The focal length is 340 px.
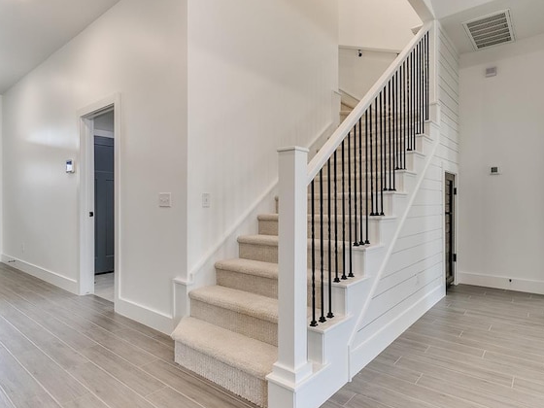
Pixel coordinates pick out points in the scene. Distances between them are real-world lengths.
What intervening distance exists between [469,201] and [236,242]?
338 centimetres

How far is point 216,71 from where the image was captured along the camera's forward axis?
295 centimetres

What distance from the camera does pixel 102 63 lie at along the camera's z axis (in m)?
3.71

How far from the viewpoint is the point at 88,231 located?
13.6 ft

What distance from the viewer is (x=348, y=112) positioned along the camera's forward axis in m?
5.14

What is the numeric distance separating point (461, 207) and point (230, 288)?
140 inches

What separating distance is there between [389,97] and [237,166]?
4.98ft

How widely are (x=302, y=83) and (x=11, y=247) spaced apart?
5.86m

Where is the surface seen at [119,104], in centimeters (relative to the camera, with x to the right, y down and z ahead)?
(-153, -100, 342)

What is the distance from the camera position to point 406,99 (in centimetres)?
323

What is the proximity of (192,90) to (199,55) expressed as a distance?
0.31m

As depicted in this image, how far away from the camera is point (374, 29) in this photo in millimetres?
5669

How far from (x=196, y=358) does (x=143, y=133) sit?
6.69 feet

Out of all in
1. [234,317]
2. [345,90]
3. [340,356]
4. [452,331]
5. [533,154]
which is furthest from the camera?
[345,90]

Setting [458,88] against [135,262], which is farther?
[458,88]

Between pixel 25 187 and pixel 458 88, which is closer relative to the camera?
pixel 458 88

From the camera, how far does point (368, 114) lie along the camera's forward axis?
2684mm

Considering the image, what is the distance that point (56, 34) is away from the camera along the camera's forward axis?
13.7ft

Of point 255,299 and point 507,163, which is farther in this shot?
point 507,163

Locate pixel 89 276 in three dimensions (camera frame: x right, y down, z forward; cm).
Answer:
(-223, 89, 422)

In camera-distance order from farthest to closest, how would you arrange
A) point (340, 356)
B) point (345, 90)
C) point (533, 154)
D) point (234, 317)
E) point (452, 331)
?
1. point (345, 90)
2. point (533, 154)
3. point (452, 331)
4. point (234, 317)
5. point (340, 356)

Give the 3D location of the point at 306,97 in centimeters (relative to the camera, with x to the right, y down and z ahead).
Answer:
(42, -129, 402)

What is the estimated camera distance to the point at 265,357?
2.00 m
